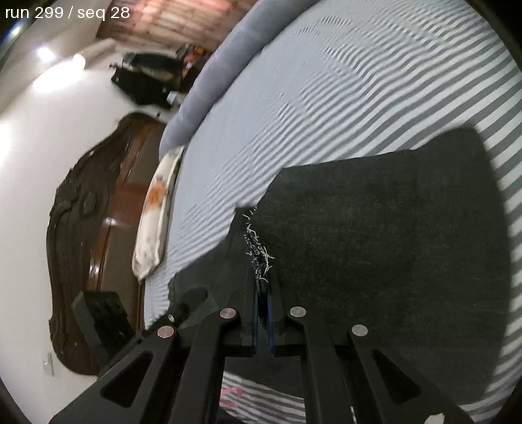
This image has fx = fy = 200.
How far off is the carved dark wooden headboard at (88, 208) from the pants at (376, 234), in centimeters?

147.5 centimeters

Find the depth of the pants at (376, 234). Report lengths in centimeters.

14.9 centimeters

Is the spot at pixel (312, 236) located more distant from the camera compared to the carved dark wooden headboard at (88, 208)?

No

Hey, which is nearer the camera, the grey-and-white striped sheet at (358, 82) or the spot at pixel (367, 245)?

The spot at pixel (367, 245)

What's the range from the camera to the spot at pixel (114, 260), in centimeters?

93.6 centimeters

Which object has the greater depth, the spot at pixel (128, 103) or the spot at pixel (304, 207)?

The spot at pixel (128, 103)

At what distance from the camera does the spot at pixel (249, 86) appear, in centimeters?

52.2 centimeters

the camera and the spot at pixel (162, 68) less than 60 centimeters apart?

No

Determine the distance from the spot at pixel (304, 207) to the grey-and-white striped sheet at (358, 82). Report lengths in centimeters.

19.6 centimeters

